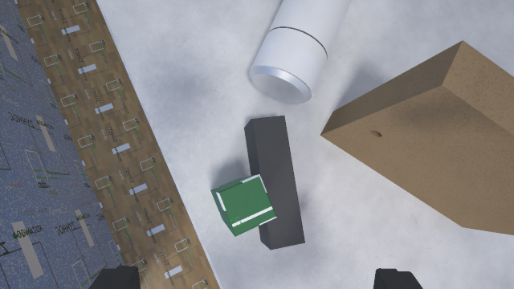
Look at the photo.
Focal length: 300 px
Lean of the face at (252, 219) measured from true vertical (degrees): 90
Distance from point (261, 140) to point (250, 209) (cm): 7.1
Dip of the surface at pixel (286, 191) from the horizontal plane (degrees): 0
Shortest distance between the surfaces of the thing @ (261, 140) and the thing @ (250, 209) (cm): 0.4
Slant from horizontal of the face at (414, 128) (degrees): 90
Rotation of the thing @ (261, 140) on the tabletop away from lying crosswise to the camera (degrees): 81
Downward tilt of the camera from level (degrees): 76
